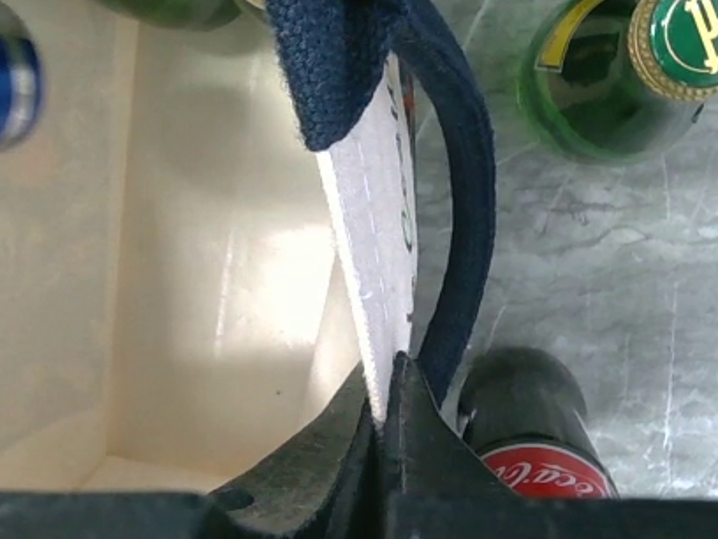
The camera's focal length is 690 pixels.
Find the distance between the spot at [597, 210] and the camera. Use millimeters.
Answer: 335
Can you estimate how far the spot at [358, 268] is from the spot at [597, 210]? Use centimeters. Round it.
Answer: 25
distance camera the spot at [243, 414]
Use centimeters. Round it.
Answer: 39
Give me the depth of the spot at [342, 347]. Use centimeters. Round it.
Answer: 35
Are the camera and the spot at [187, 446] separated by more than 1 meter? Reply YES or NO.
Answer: NO.
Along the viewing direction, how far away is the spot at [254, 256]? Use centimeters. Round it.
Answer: 37
